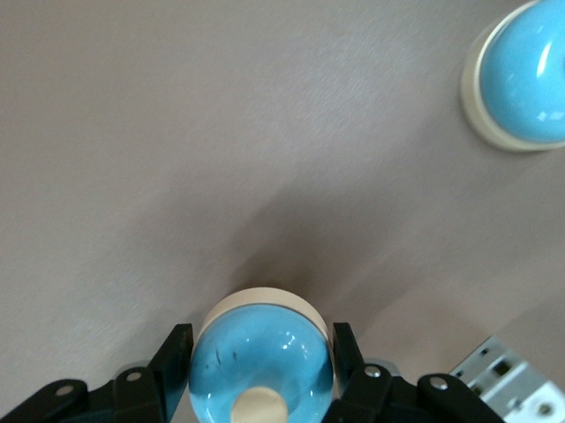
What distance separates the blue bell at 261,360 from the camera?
roughly 0.123m
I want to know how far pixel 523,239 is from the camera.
roughly 0.173m
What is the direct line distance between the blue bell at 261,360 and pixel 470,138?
roughly 0.142m
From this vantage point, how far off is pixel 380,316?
roughly 0.180m
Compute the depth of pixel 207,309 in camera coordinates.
roughly 0.182m
